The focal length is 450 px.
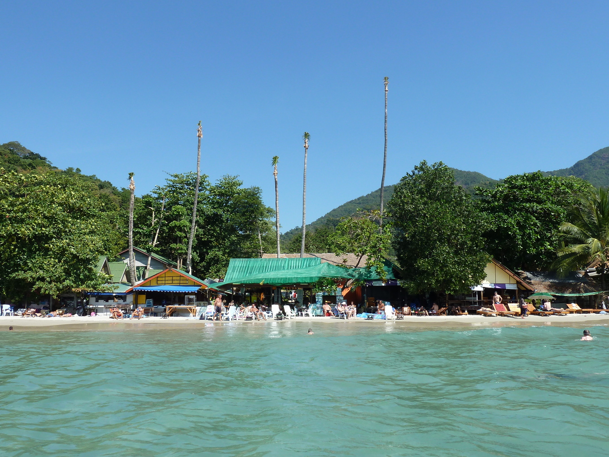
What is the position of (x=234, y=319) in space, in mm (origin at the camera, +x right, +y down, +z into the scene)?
(-3729, 4902, 24053)

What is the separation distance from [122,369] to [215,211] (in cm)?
3185

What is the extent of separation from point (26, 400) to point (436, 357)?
980cm

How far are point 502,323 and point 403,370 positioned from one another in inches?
492

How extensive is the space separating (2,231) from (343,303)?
18.5 meters

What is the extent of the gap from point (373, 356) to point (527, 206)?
22.0 metres

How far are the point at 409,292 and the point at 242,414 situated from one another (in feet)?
63.6

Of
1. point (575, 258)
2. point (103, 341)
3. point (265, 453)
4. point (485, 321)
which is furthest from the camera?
point (575, 258)

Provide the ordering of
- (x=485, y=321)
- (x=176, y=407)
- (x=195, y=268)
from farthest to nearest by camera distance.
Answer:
1. (x=195, y=268)
2. (x=485, y=321)
3. (x=176, y=407)

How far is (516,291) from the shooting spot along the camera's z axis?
28.1 meters

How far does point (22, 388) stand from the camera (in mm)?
8743

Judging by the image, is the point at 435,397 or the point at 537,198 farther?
the point at 537,198

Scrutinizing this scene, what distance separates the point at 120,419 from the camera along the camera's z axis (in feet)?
22.5

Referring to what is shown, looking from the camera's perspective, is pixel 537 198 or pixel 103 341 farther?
pixel 537 198

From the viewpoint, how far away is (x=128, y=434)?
6179mm

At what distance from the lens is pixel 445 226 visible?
80.5 ft

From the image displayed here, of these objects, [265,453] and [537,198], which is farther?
[537,198]

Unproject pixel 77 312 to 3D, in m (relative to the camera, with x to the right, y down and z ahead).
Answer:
(-12.87, 4.75, 25.33)

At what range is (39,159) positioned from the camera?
251 ft

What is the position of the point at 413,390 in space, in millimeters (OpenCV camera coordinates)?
(2136, 3172, 8824)

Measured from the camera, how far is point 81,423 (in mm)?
6720

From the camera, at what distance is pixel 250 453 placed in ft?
18.3

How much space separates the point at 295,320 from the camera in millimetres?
23541
